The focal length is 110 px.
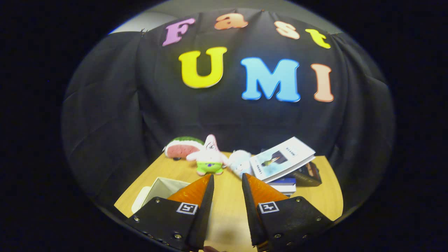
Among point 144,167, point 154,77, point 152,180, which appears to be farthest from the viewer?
point 144,167

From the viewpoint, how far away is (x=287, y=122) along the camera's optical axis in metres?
0.695

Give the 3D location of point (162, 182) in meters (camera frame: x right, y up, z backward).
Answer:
(-0.257, -0.237, -0.352)

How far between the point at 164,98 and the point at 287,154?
0.918 m

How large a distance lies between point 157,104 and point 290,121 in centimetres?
101.0

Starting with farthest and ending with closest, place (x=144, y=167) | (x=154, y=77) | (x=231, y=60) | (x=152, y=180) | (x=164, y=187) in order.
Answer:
(x=144, y=167), (x=154, y=77), (x=231, y=60), (x=152, y=180), (x=164, y=187)

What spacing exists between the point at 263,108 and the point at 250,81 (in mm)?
212

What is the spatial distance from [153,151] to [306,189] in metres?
1.317

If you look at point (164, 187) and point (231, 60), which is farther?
point (231, 60)

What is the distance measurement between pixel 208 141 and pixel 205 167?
197 millimetres

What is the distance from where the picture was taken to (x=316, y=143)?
2.307 feet

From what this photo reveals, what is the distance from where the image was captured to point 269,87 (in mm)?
623

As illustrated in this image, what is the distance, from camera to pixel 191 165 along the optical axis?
0.646 m

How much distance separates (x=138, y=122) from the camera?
0.836m

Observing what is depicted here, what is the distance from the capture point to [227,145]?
86.1 centimetres

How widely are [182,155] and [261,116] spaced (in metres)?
0.578

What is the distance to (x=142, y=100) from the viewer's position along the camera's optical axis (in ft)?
2.622

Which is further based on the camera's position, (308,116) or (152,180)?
(308,116)

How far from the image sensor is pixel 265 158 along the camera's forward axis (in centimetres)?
47.8

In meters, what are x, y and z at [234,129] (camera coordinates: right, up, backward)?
(0.050, 0.010, -0.793)

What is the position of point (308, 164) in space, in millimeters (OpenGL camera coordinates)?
(403, -194, -443)

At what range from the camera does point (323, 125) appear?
2.069ft

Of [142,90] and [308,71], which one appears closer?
[308,71]
